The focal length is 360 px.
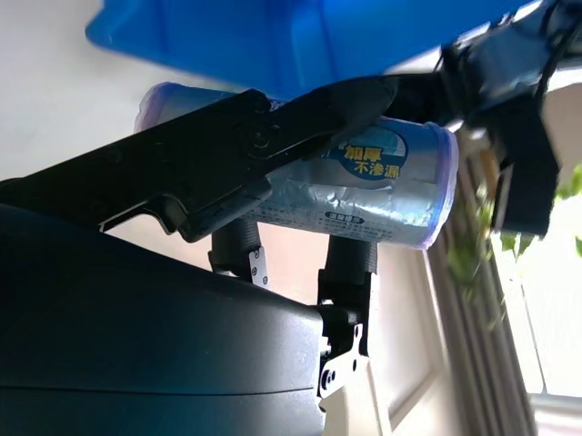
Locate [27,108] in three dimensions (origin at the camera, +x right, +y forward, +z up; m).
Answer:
(-0.220, 0.287, 0.090)

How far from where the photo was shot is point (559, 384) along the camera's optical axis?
2.301 m

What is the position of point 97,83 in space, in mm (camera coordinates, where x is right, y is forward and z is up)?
(-156, 275, 106)

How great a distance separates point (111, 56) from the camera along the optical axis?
0.249 metres

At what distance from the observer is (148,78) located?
28.5cm

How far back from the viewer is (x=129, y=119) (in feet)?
1.125

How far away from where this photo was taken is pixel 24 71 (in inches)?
9.59

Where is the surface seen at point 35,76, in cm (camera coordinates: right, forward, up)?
(-18.7, 25.2, 10.1)

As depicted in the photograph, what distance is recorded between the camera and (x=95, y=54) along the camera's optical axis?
0.792ft

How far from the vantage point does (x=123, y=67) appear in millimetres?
263

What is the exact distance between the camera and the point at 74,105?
299mm

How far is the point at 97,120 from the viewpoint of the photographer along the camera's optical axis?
13.03 inches
